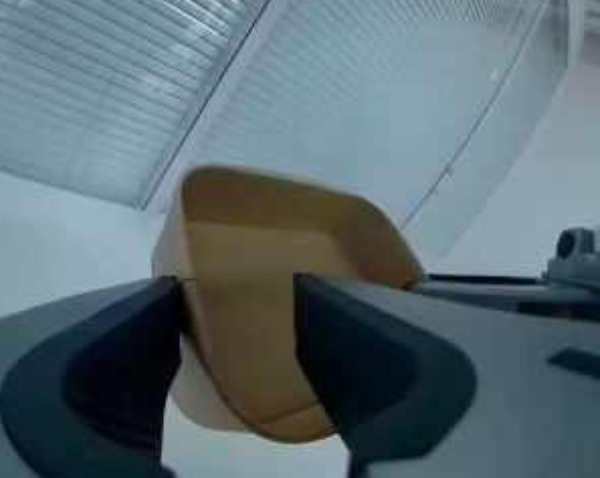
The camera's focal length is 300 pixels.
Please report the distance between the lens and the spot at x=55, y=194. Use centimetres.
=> 39.7
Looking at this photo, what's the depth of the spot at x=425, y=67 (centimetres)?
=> 75.2
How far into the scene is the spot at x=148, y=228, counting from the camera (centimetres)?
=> 51.6
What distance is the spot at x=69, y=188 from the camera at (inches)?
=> 17.5
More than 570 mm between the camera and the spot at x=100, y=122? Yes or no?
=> no
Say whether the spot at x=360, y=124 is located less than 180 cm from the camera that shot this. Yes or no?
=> yes
